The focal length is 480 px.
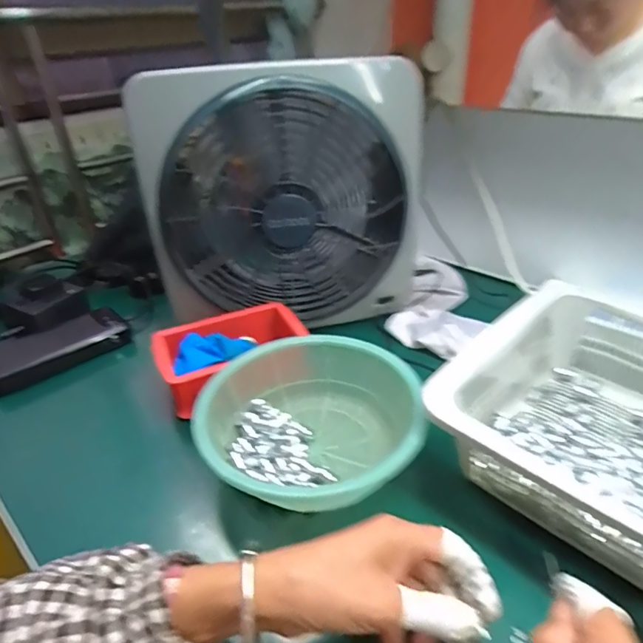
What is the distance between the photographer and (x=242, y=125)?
1.612ft

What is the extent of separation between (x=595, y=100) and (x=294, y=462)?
1.12 m

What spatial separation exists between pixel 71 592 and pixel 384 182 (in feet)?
1.51

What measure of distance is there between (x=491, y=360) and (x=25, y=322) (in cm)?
55.9

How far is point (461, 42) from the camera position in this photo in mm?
2232

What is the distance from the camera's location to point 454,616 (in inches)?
9.93

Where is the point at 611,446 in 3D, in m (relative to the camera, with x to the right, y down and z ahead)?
(0.246, 0.106, 0.407)

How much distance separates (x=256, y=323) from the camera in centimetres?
56.4

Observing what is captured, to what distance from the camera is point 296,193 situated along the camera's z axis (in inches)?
19.86

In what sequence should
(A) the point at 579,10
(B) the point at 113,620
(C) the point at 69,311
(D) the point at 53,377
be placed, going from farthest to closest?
1. (A) the point at 579,10
2. (C) the point at 69,311
3. (D) the point at 53,377
4. (B) the point at 113,620

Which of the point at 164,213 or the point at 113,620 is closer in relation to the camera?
the point at 113,620

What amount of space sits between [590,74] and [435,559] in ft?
3.92

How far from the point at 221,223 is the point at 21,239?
5.127ft

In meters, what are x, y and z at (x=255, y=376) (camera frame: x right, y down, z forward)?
(-0.065, 0.054, 0.472)

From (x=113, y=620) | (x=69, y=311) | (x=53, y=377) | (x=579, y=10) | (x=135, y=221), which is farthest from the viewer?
(x=579, y=10)

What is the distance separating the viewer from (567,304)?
46.8cm

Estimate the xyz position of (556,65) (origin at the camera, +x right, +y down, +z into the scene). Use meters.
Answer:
(0.551, -0.601, 1.130)

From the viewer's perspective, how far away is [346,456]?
43.8cm

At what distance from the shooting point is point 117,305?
0.72m

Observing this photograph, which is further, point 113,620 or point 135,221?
point 135,221

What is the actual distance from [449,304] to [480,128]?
0.24m

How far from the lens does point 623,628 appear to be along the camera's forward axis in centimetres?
21.1
